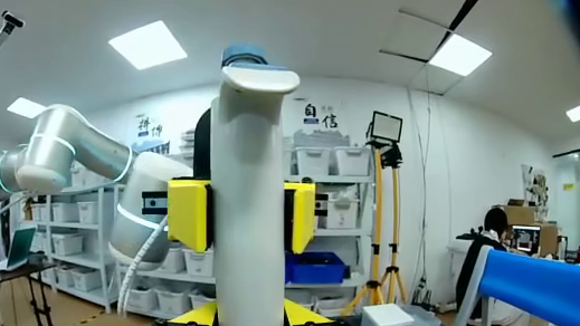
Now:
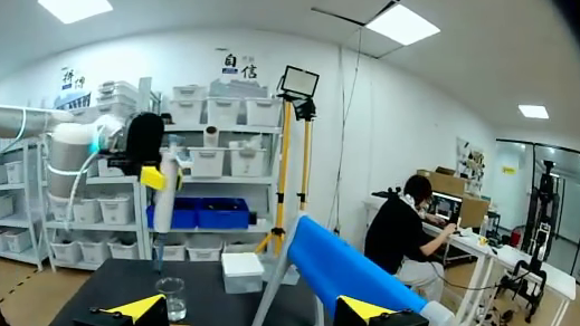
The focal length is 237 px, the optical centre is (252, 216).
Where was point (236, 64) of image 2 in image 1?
[316, 114]
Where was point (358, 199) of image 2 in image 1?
[442, 245]
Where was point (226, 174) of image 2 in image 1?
[321, 227]
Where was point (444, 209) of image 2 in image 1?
[524, 241]
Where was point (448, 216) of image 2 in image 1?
[529, 247]
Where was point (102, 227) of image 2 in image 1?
[183, 277]
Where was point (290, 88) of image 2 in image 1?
[378, 135]
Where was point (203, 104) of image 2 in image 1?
[292, 155]
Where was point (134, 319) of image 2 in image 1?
on the gripper
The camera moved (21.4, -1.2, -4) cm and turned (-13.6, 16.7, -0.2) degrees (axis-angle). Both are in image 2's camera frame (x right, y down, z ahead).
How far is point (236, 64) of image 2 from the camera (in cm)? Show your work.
Same point in image 1: (316, 114)
Lens distortion: too large to triangulate
Depth by eye ≈ 210.9 cm
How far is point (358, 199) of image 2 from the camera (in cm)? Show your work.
Same point in image 1: (442, 245)
Lens distortion: too large to triangulate
Depth by eye ≈ 263.8 cm
